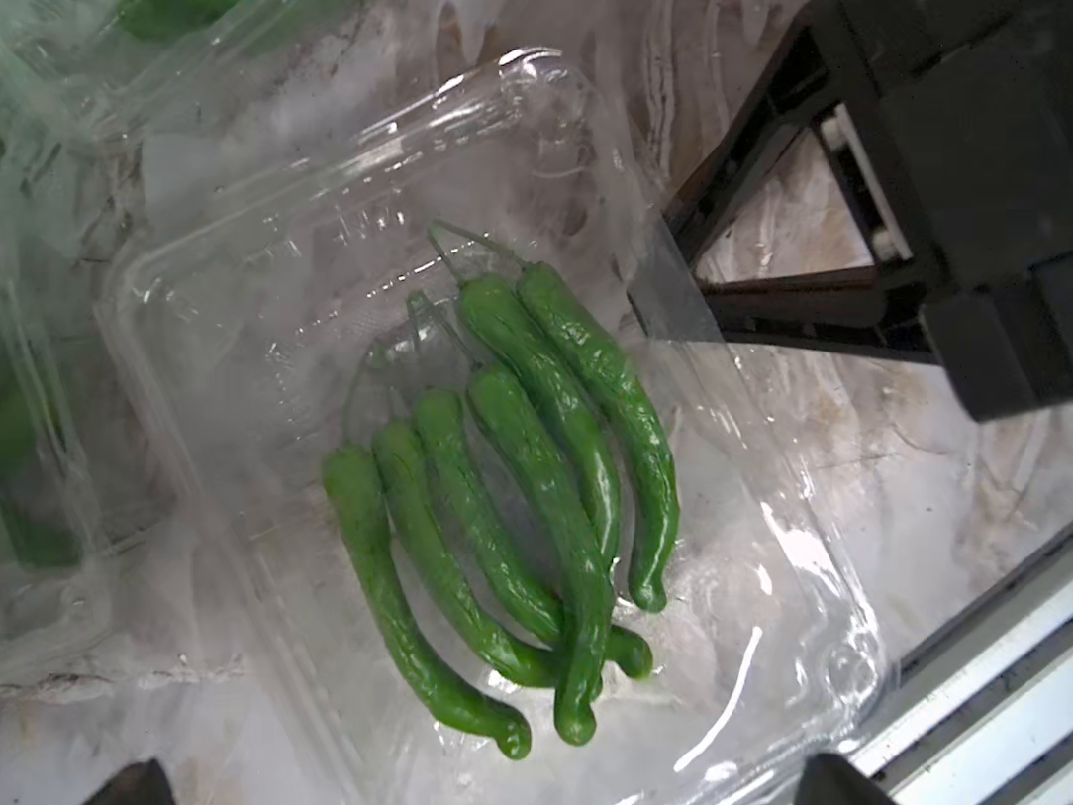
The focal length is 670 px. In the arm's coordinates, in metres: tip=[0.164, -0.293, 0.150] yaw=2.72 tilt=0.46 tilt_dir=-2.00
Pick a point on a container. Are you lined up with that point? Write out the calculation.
Container: at (244, 310)
Spot straight below the gripper: (488, 590)
Error right in the picture ≈ -0.084 m
Error up in the picture ≈ 0.083 m
Picture right, in the arm's axes = (cos(yaw), sin(yaw)) = (cos(2.72), sin(2.72)) = (-0.912, 0.409)
Picture up, in the arm's axes = (-sin(yaw), cos(yaw)) = (-0.409, -0.912)
Move = error right × picture right + error up × picture up = -0.084 × (-0.912, 0.409) + 0.083 × (-0.409, -0.912) = (0.043, -0.110) m
Goal = tip + move = (0.164, -0.293) + (0.043, -0.110) = (0.207, -0.403) m
Distance to move = √(0.043² + (-0.110)²) = 0.118 m
Lined up (within 0.02 m)? 0.118 ≥ 0.02, so no
